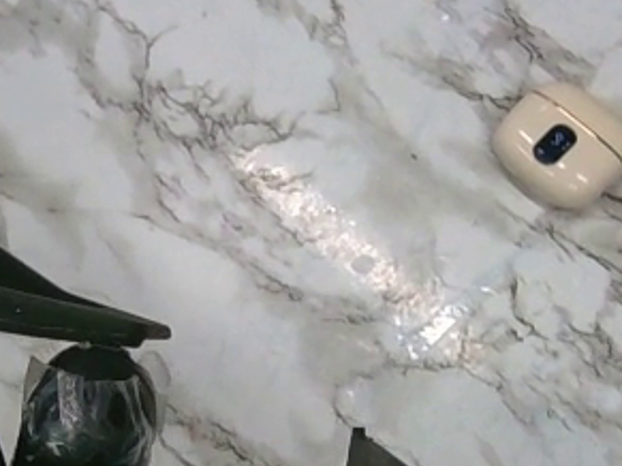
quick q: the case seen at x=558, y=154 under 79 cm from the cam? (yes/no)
yes
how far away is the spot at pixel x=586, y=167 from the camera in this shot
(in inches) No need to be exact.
approximately 15 in
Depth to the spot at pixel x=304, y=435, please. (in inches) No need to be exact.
approximately 15 in
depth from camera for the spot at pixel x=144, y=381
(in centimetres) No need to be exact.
approximately 15 cm
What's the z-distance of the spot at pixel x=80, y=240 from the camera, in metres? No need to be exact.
approximately 0.43 m
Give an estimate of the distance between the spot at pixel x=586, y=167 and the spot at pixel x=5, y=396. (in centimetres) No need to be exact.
approximately 30 cm
